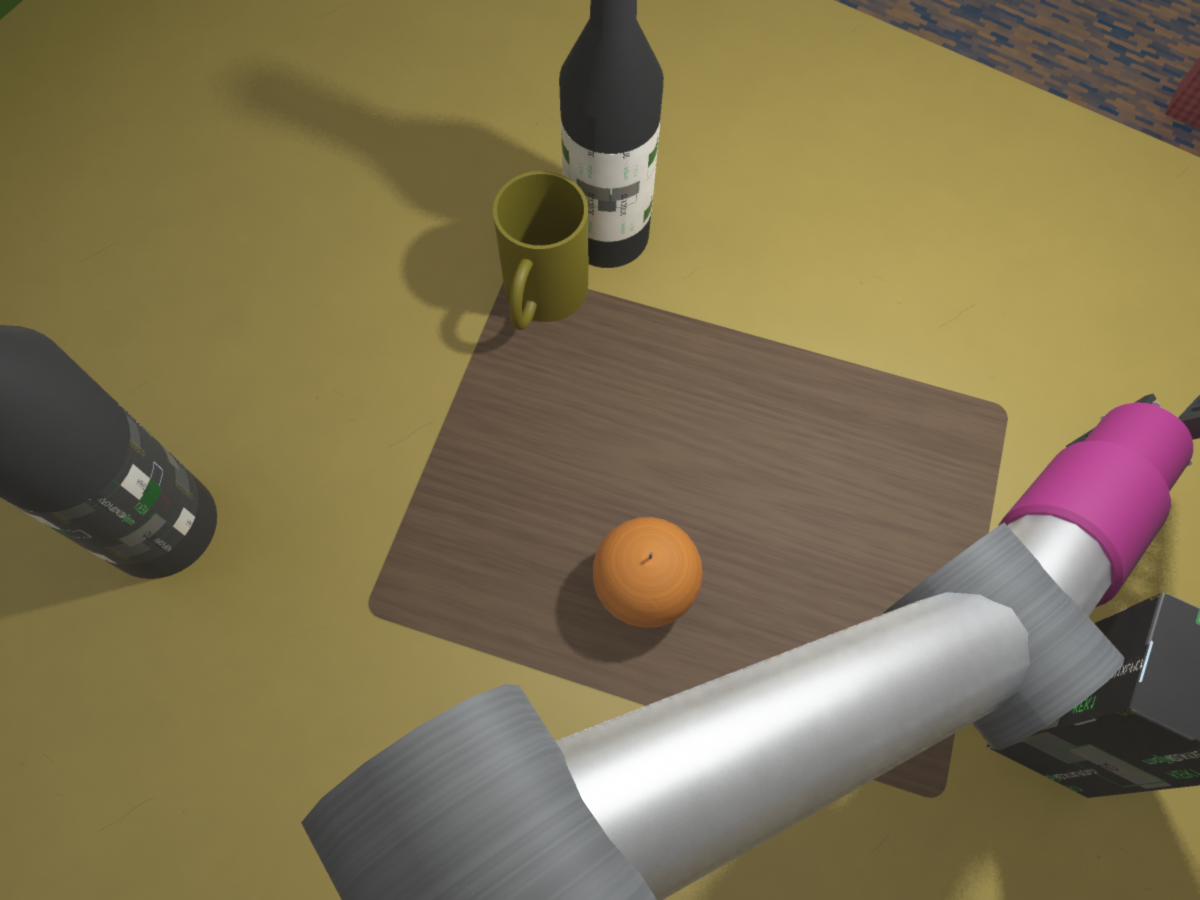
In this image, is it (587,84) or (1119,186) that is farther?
(1119,186)

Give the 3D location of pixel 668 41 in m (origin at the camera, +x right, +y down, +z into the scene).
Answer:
(0.068, -0.408, 0.953)

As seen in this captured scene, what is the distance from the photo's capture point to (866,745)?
373 millimetres

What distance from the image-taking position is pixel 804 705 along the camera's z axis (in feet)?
1.186

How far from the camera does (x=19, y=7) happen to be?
0.962m

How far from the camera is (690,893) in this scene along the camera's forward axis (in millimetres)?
652

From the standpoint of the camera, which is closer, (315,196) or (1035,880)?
(1035,880)

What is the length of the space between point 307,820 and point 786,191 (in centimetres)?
74.1

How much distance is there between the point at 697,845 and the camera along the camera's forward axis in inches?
12.32

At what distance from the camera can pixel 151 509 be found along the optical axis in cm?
65.2

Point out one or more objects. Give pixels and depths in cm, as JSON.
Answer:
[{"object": "mug", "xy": [545, 268], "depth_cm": 75.0}]

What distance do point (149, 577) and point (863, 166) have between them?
28.09 inches

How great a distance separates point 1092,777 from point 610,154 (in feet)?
1.794

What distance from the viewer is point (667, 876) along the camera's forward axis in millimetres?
307

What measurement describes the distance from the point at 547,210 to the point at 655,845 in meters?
0.594

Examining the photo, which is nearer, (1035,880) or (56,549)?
(1035,880)

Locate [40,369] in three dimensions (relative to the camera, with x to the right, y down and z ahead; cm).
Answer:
(-30.8, -4.4, 52.6)

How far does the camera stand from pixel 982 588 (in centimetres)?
47.0
